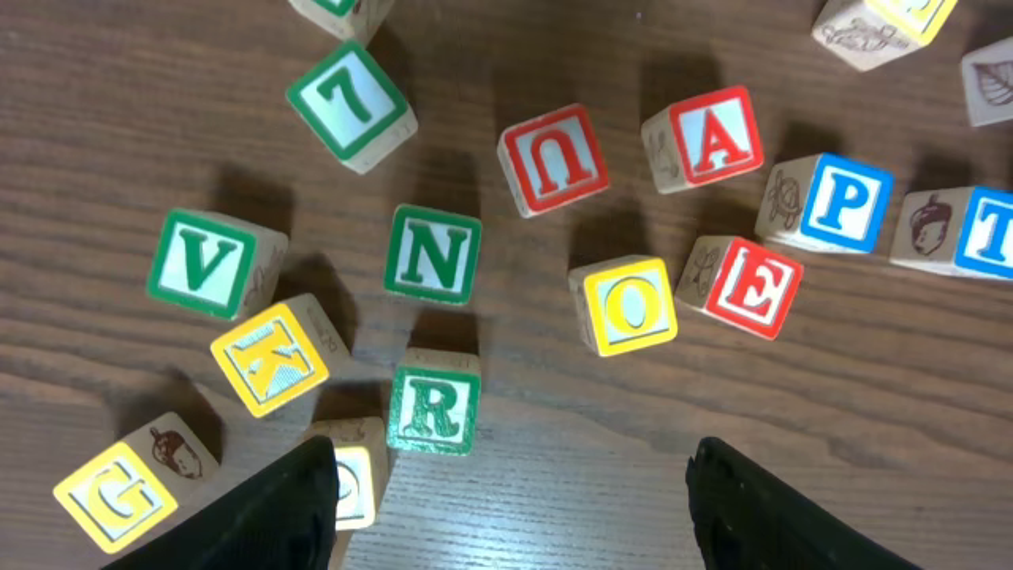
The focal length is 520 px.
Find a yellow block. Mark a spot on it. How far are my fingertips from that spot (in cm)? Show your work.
Where the fingertips would meet: at (505, 467), depth ≈ 9.5 cm
Yellow block: at (114, 497), depth ≈ 17.2 cm
Forward = object depth - fingertip depth = 17.2 - 9.5 = 7.7 cm
Right of the fingertips ≈ -13.3 cm
Down from the fingertips ≈ 3.8 cm
Distance = √(forward² + right² + down²) = √(7.7² + (-13.3)² + 3.8²) = 15.8 cm
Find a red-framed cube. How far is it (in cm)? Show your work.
Pixel: (550, 152)
Edge pixels: (506, 177), (597, 144)
Size in pixels = √((597 - 506)² + (177 - 144)²) = 97 px
True size ≈ 3.3 cm
Depth = focal length · true size / size in pixels = 520 · 3.3 / 97 = 17.7 cm
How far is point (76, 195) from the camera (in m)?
0.192
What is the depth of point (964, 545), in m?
0.233
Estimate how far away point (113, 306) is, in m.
0.196
